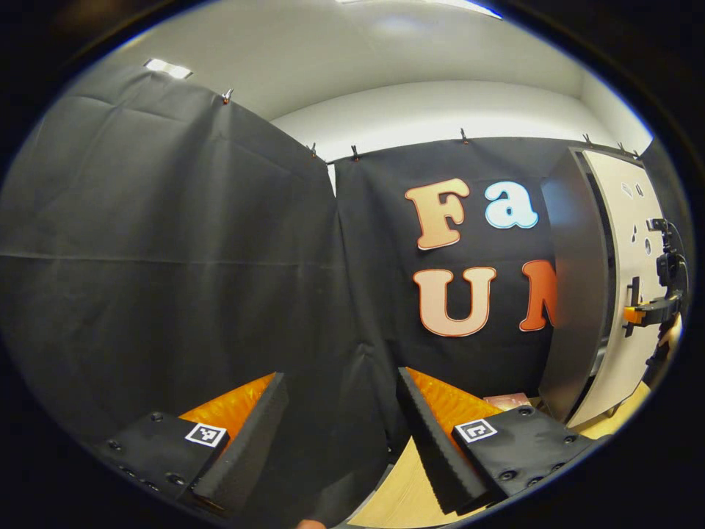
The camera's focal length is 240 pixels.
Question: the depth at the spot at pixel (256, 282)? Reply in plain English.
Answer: Estimated at 57.6 cm.

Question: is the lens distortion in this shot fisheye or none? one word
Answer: Fisheye

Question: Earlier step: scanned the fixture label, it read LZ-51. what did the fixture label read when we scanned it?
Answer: It read LZ-51

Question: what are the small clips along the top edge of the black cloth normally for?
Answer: Holding fabric in place

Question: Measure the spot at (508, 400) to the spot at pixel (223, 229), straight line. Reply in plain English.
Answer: My estimate is 107.4 cm.

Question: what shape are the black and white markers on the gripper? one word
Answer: Square

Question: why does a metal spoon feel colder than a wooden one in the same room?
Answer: Metal conducts heat away from your hand faster than wood does.

